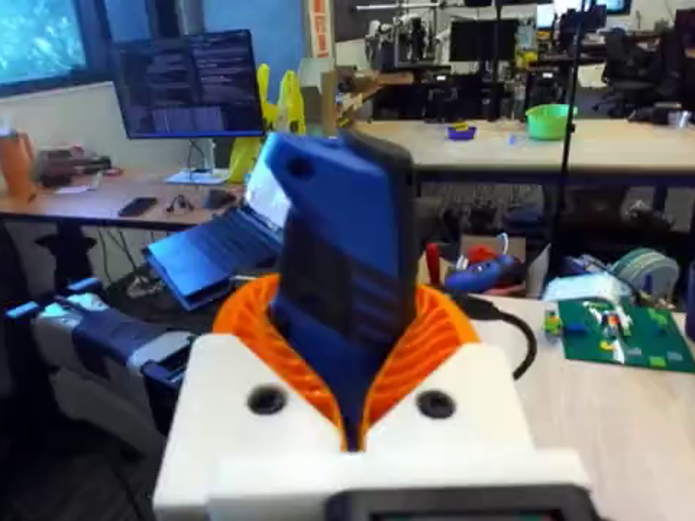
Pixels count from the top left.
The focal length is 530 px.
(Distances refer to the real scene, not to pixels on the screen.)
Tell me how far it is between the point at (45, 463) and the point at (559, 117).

Between the point at (45, 463) and the point at (559, 117), the distance is 243 cm.

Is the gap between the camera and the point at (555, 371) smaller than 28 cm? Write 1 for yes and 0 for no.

0

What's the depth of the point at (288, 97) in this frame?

From the lens, the point at (288, 97) is about 193 cm away.

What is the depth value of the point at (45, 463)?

The depth of the point at (45, 463) is 182 cm.

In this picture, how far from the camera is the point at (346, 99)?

The camera sees the point at (346, 99) at a depth of 283 cm.

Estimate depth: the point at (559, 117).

Measured from the camera, the point at (559, 117) is 232 cm away.

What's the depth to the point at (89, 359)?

The distance between the lens and the point at (89, 359) is 47 cm.

